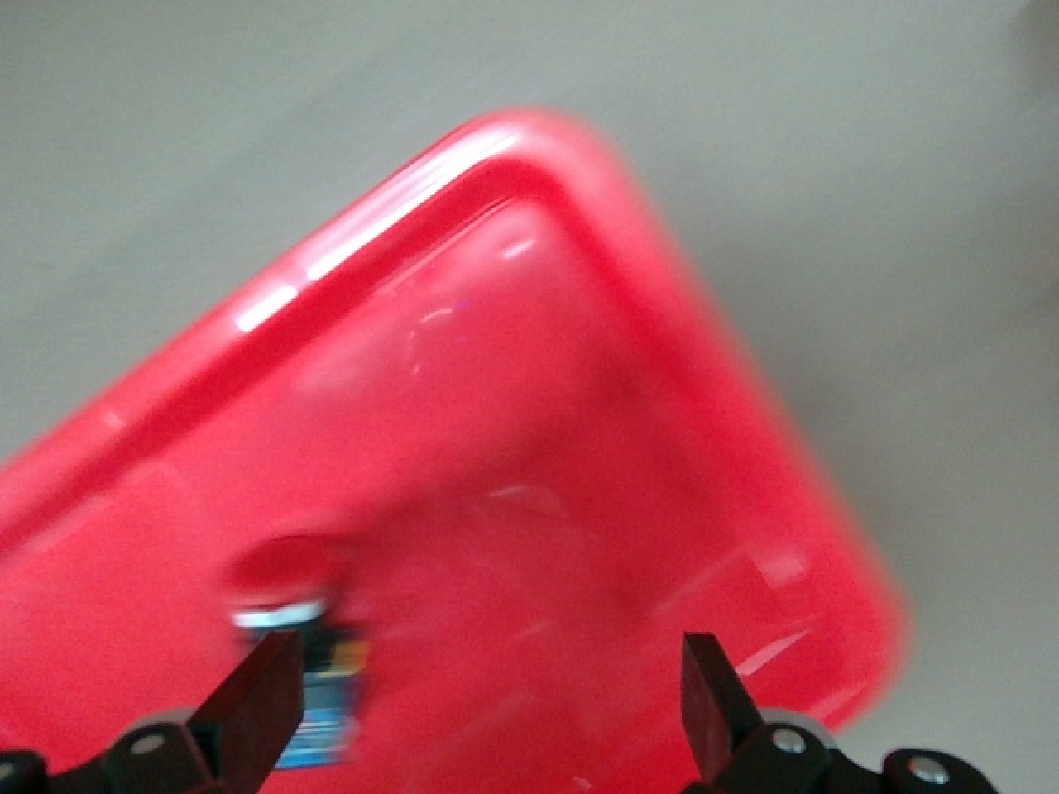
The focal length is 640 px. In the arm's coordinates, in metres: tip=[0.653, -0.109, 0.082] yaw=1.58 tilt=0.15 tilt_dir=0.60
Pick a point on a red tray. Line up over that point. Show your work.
Red tray: at (483, 384)
Where the gripper would land: (488, 515)
Offset right in the picture ≈ 0.000 m
Offset up in the picture ≈ 0.052 m
Picture right, in the arm's axes = (cos(yaw), sin(yaw)) = (cos(1.58), sin(1.58)) = (-0.009, 1.000)
Picture up, in the arm's axes = (-sin(yaw), cos(yaw)) = (-1.000, -0.009)
Move = offset right · picture right + offset up · picture up = 0.000 · (-0.009, 1.000) + 0.052 · (-1.000, -0.009) = (-0.052, 0.000) m
New position = tip + move = (0.653, -0.109) + (-0.052, 0.000) = (0.601, -0.109) m
Distance to move = √((-0.052)² + 0.000²) = 0.052 m
Already lined up (within 0.02 m)? 0.052 ≥ 0.02, so no
